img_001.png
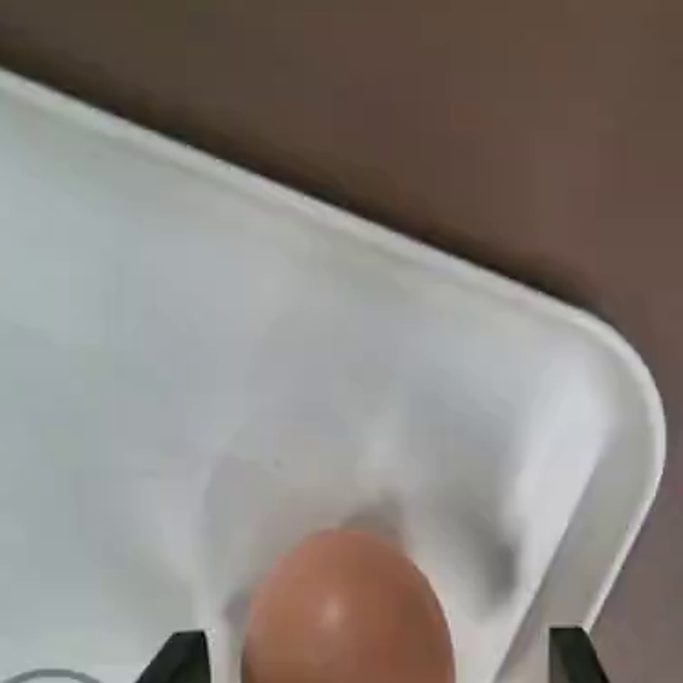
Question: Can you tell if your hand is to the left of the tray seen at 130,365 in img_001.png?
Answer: No

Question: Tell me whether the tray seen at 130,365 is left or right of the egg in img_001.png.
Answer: left

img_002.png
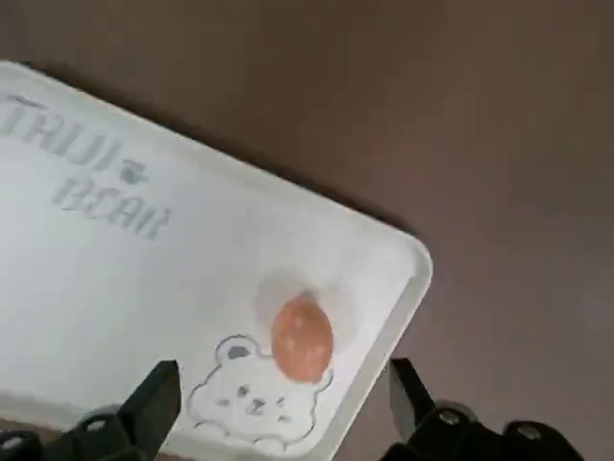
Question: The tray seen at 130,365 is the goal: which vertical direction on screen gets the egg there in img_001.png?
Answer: up

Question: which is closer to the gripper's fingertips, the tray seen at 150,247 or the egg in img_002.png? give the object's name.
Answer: egg

